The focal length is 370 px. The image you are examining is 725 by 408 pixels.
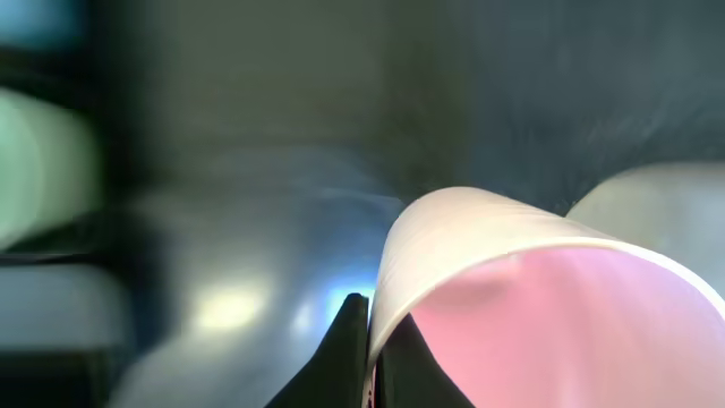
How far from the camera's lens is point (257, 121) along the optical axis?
0.733 feet

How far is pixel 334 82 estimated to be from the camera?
22.5cm

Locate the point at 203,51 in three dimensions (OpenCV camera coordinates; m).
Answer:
(-0.090, -0.091, 0.216)

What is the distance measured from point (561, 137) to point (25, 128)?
331 mm

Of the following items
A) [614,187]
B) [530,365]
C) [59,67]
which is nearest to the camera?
[530,365]

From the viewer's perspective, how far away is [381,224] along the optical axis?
9.38 inches

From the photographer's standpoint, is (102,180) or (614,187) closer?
(102,180)

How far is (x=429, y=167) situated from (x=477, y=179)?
0.03m

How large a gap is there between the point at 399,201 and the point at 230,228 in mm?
108

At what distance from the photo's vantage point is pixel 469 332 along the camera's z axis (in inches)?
5.44

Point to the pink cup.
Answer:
[532,306]

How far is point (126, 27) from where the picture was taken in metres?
0.21

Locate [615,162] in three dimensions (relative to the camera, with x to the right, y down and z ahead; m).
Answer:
(0.177, -0.029, 0.248)

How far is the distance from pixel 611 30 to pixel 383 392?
0.28 metres

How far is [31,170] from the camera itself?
21.5 centimetres

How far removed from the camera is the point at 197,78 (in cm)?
21.8

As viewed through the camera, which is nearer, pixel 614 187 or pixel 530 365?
pixel 530 365

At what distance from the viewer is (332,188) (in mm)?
233
